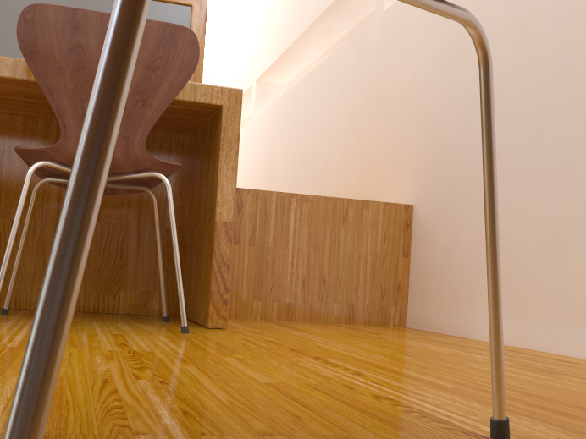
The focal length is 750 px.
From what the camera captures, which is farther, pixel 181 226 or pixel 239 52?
pixel 239 52

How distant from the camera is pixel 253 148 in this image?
501 cm

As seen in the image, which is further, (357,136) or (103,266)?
(357,136)

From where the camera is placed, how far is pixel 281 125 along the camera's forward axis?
14.3 feet

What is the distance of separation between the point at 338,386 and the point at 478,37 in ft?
1.62

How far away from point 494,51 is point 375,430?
1.69 m

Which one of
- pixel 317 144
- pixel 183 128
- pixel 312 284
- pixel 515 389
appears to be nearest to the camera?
pixel 515 389

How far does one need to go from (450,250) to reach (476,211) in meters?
0.18

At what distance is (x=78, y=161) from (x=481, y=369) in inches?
45.0

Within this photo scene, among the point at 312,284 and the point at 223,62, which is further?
the point at 223,62

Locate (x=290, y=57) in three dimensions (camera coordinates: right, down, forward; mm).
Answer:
(-18, -971, 4542)

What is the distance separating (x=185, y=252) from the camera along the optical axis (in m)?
2.29

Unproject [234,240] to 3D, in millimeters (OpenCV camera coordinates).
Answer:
(-186, 67, 2377)

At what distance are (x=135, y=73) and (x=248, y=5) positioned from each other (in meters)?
4.73

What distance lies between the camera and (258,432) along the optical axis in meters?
0.63

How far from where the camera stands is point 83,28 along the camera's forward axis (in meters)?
1.63

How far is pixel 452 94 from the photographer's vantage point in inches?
93.0

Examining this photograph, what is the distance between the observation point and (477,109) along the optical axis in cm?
221

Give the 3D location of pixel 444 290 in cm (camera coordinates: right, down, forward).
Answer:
(46, 22, 230)

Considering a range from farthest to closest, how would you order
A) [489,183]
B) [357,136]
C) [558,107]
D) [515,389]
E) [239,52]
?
[239,52], [357,136], [558,107], [515,389], [489,183]

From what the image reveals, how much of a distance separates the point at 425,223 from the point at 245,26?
4.19m

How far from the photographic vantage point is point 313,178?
368 centimetres

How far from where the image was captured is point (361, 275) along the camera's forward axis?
8.17 feet
